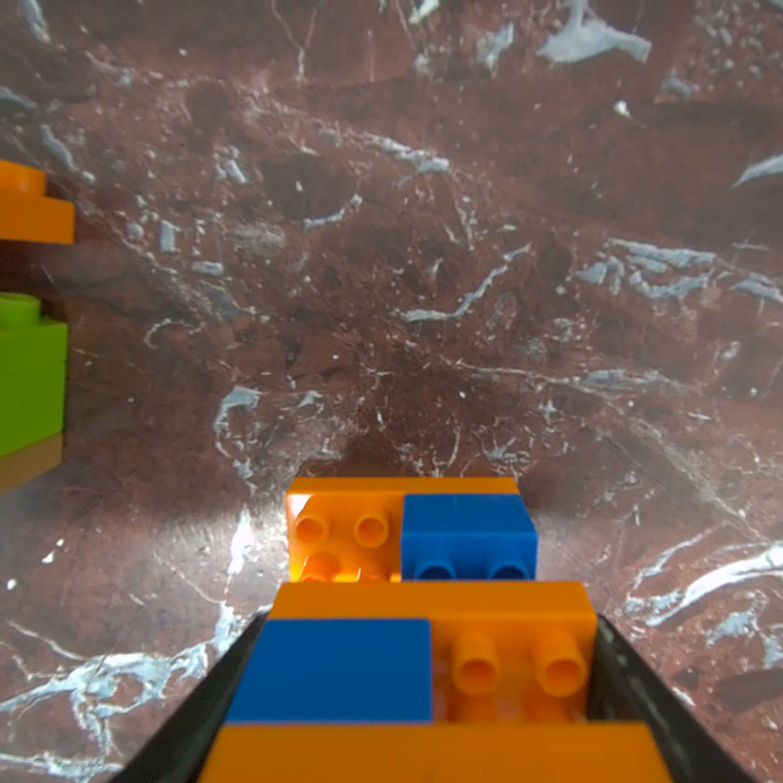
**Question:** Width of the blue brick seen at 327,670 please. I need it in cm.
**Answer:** Roughly 1.7 cm.

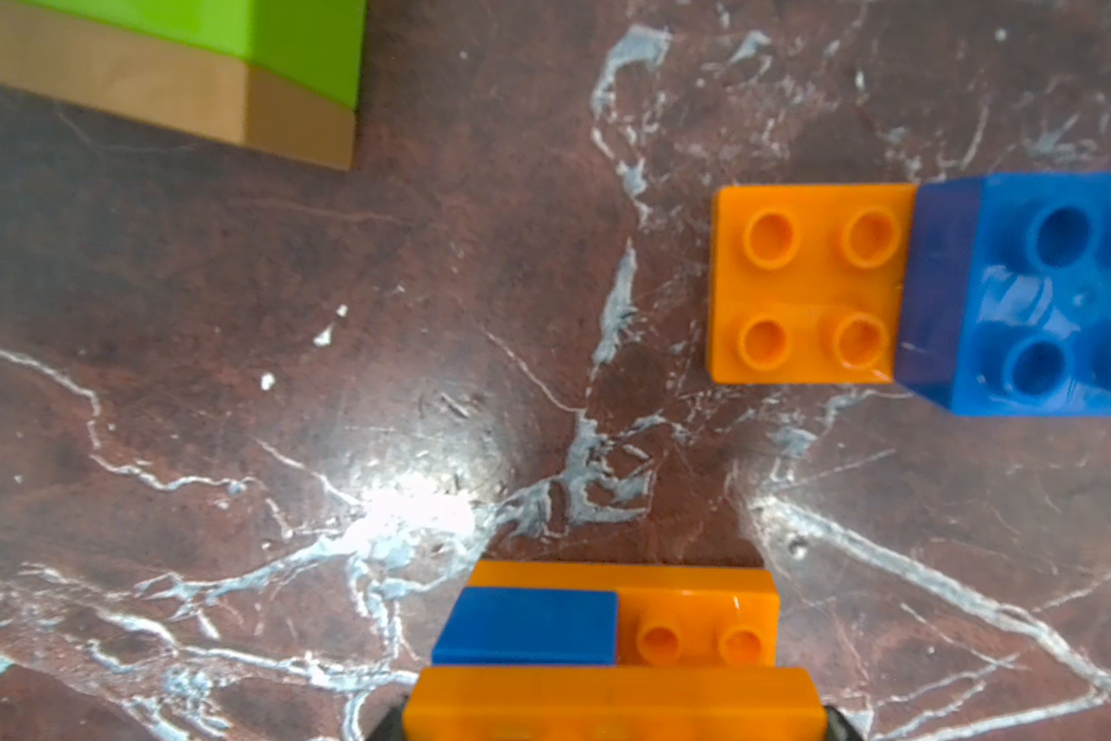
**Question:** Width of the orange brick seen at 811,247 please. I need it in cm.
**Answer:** Roughly 3.3 cm.

